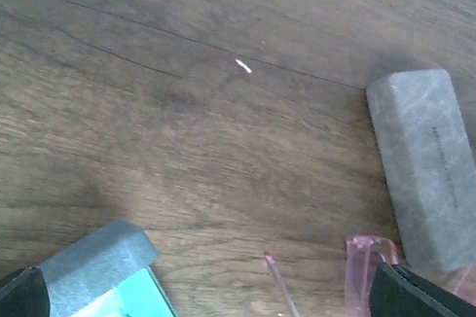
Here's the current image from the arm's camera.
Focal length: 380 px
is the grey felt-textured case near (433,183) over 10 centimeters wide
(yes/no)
No.
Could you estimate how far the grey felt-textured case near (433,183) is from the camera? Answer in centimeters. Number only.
29.6
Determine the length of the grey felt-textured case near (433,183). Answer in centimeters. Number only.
15.9
